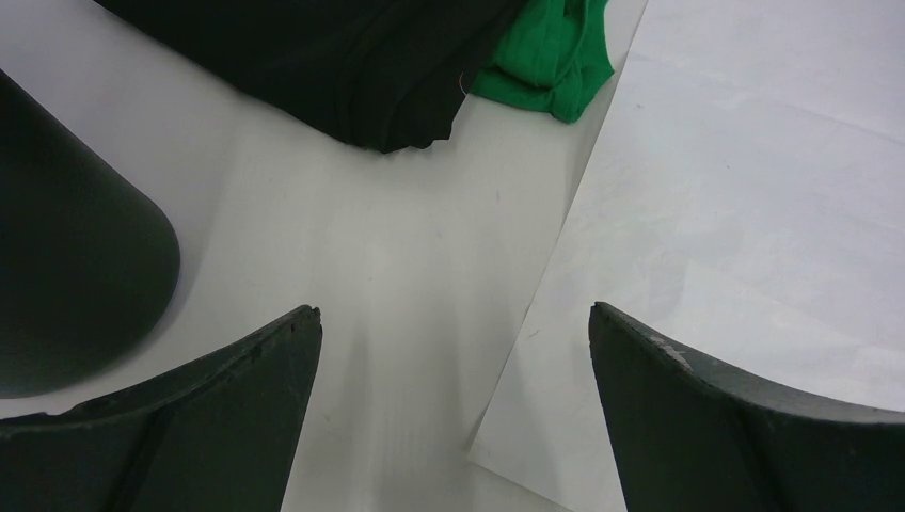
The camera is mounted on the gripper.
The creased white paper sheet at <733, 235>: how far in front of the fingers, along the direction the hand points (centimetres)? Close to 7.0 centimetres.
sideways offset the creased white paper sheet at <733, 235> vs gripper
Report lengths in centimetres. Close to 13.7 centimetres right.
